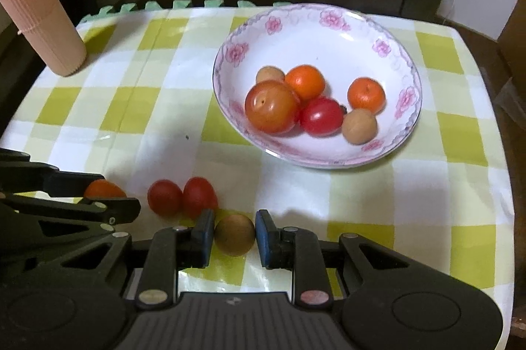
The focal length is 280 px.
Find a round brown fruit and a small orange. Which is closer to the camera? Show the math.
Round brown fruit: pixel (234, 233), depth: about 13.3 cm
Small orange: pixel (364, 93), depth: about 20.0 cm
Compare the depths: 13.3 < 20.0
Closer to the camera: round brown fruit
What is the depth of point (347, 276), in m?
0.07
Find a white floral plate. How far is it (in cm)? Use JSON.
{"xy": [340, 41], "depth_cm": 25.0}
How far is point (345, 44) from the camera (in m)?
0.25
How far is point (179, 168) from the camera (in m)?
0.23
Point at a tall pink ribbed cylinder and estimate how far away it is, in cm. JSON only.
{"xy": [27, 3], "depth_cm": 19.5}
